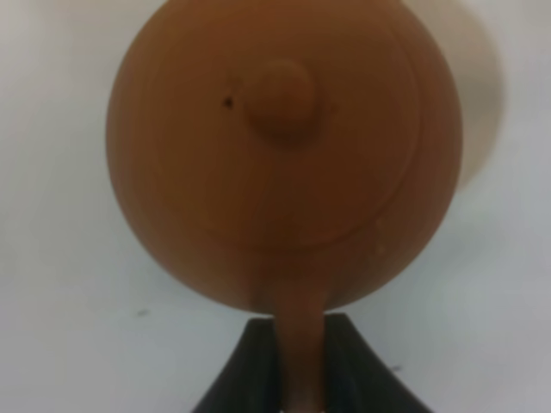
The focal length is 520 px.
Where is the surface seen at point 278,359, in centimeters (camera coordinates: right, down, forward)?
(0.1, 2.9, 10.2)

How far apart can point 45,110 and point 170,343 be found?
12.6cm

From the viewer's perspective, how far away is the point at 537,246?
0.312 meters

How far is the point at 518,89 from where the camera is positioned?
28.4 centimetres

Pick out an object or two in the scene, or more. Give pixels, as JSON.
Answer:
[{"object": "lid", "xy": [280, 99]}]

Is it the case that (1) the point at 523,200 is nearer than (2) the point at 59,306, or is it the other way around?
(2) the point at 59,306

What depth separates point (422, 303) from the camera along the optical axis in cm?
29.9

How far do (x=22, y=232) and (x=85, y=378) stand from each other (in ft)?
0.257

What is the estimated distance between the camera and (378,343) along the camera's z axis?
11.69 inches

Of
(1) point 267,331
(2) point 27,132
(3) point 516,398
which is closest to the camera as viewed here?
(1) point 267,331

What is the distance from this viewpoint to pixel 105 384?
26.0 centimetres

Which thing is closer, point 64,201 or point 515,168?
point 64,201

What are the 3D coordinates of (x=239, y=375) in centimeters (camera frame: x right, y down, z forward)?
(-0.6, 2.9, 9.0)

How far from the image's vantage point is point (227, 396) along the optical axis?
0.084 metres

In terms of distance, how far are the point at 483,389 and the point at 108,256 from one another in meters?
0.240

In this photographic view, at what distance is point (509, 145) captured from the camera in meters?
0.291

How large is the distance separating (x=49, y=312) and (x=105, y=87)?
0.354 feet

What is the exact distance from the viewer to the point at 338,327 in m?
0.108
